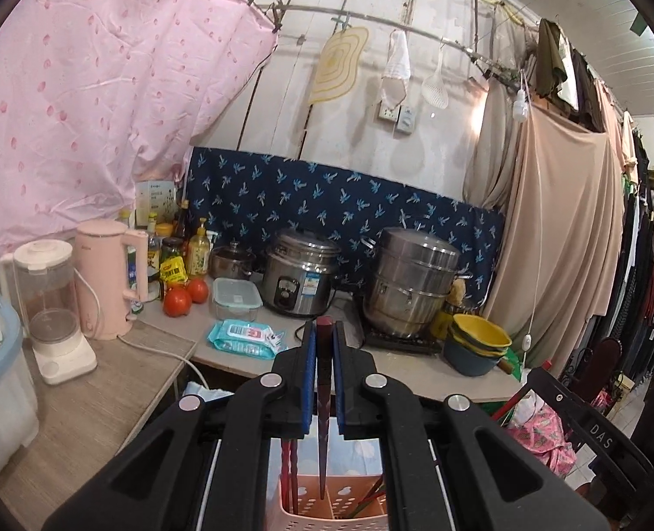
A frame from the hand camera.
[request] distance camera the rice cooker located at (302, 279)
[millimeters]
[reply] 821 mm.
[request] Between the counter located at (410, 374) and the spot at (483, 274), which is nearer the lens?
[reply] The counter located at (410, 374).
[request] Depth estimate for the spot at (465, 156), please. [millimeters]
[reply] 1121 mm.
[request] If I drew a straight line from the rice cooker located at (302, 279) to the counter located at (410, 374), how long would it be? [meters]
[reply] 0.435 m.
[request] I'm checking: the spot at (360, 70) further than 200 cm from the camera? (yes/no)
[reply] No.
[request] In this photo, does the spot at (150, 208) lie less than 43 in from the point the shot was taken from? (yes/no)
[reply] Yes.
